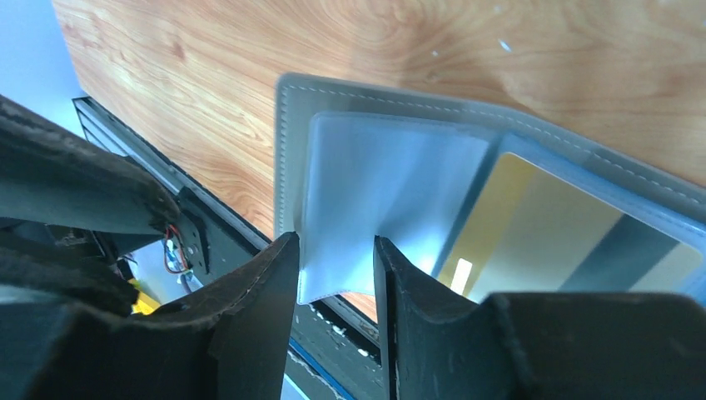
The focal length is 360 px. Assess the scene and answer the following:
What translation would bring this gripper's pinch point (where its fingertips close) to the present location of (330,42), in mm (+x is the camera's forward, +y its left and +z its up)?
(9, 2, 87)

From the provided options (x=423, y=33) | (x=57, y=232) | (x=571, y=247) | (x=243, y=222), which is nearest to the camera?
(x=571, y=247)

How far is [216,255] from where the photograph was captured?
0.358m

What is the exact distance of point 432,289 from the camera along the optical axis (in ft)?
0.284

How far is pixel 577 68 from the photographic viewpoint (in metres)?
0.100

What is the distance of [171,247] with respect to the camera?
0.444m

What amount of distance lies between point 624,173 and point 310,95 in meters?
0.093

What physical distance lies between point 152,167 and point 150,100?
9.4 centimetres

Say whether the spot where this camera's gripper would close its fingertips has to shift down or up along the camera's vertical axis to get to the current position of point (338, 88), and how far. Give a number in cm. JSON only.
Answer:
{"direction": "up", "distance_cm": 5.1}

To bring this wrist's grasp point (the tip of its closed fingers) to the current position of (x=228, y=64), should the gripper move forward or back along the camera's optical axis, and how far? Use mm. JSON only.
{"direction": "forward", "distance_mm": 72}

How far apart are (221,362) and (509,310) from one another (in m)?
0.051

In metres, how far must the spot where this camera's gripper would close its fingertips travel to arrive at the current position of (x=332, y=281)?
0.018

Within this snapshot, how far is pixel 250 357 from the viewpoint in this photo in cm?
8.0

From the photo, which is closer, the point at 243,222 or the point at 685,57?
the point at 685,57

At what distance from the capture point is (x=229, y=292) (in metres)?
0.085

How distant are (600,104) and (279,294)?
0.108 meters

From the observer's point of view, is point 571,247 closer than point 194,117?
Yes

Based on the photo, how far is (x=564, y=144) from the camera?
10.7 centimetres

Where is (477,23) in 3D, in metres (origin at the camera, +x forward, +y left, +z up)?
(0.113, -0.041, 0.056)

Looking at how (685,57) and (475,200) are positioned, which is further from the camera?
(475,200)

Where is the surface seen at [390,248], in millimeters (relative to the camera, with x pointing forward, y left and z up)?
(122, -14, -17)

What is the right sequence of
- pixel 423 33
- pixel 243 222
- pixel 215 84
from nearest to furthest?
pixel 423 33 → pixel 215 84 → pixel 243 222

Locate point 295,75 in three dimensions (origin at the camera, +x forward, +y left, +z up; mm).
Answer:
(108, 16, 37)

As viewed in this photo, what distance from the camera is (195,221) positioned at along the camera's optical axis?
0.353 metres

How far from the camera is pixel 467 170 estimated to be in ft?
0.402

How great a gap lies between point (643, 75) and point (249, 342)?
117 millimetres

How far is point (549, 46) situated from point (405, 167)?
0.183ft
